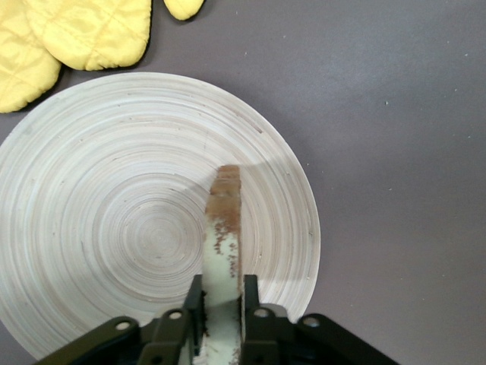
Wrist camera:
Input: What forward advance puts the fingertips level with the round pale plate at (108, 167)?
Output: 4.3 inches
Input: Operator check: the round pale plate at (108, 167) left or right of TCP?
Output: Left
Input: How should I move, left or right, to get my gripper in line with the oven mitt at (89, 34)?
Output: Left
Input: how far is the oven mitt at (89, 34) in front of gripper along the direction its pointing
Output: 4.2 inches
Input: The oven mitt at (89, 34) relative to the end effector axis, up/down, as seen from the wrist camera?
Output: Up 6.9 inches
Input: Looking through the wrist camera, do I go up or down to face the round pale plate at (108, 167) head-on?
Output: Up
